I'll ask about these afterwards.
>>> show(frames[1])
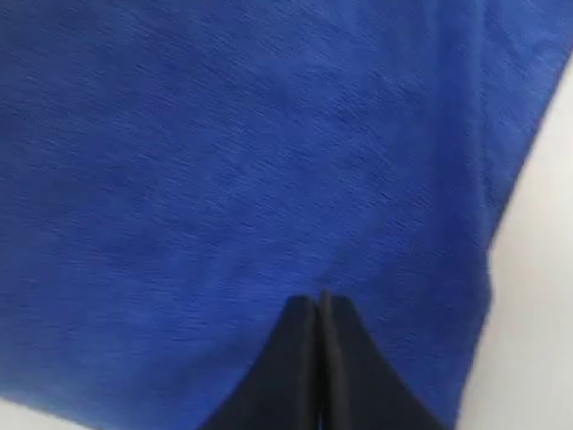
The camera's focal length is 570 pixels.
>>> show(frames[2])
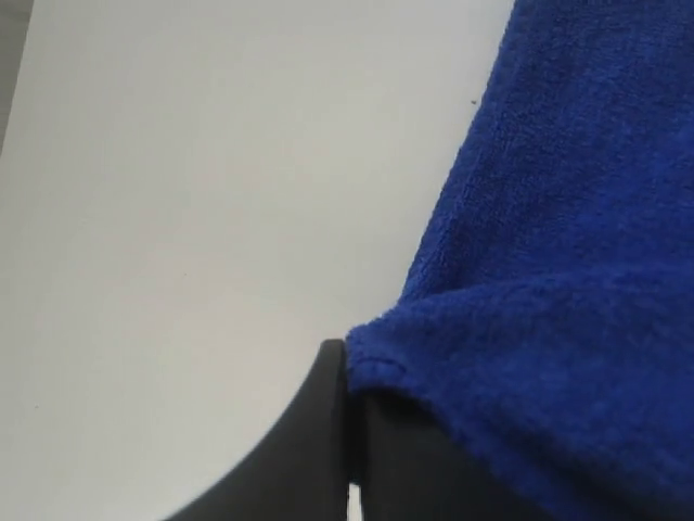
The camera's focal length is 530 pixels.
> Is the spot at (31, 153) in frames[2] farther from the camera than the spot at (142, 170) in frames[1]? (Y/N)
Y
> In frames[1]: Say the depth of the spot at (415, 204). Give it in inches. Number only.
10.2
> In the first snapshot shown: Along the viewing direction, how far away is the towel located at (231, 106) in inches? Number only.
9.1
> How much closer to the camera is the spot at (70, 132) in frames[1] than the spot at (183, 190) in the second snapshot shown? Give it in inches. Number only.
1.7
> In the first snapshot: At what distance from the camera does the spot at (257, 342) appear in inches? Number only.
9.1
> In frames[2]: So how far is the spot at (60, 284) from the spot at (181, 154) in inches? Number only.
4.5
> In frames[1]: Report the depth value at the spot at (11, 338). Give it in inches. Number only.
7.9
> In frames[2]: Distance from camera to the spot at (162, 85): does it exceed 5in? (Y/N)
Y
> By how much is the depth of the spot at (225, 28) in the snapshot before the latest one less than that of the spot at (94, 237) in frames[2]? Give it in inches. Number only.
2.3
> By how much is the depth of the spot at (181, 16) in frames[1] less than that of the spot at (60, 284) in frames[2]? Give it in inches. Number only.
3.0
